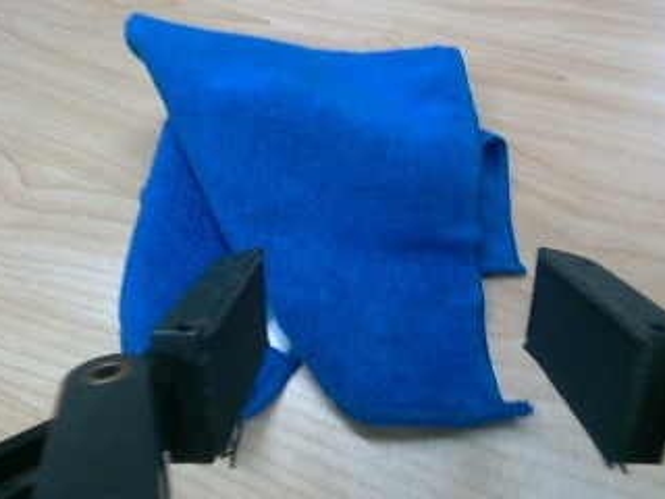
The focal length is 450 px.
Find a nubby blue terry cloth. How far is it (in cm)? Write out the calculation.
Pixel: (329, 163)
Edges: (140, 217), (509, 226)
Size in pixels = sqrt((509 - 140)^2 + (226 - 217)^2) = 369 px
Physical size: about 14.0 cm
Distance from the camera = focal length * physical size / size in pixels = 450 * 14.0 / 369 = 17.1 cm
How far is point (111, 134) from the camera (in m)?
0.226
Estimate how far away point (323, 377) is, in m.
0.142
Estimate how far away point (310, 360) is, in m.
0.144
